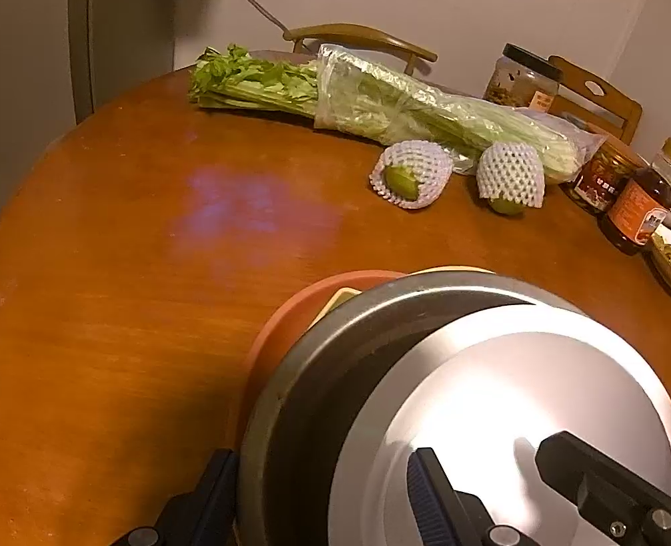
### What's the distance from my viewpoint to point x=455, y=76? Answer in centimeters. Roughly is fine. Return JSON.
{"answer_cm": 129}

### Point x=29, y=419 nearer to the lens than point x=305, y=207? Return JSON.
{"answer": true}

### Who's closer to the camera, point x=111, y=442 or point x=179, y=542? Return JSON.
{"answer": "point x=179, y=542"}

